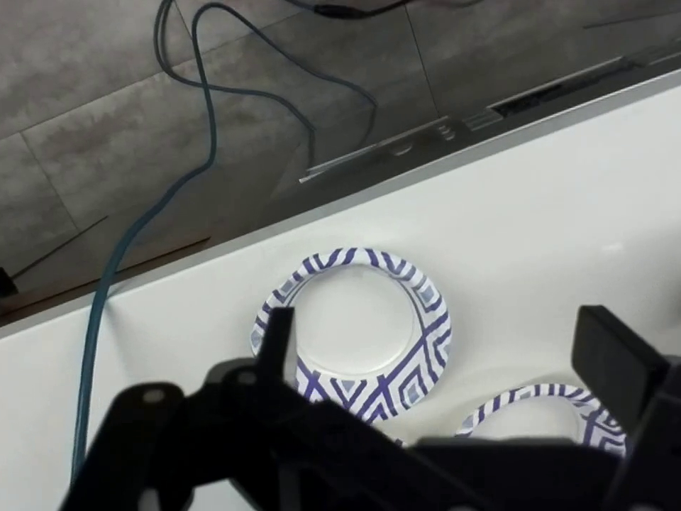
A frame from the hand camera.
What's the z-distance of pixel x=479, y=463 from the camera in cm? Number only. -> 9.1
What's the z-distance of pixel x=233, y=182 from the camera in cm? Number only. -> 124.8
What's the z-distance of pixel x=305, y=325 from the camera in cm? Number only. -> 42.4
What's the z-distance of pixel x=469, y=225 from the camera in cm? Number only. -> 39.4
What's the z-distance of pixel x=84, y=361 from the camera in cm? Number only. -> 40.1
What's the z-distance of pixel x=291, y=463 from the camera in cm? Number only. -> 9.3
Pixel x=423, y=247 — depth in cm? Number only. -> 40.1
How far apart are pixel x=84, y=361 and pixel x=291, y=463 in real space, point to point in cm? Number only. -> 36.3
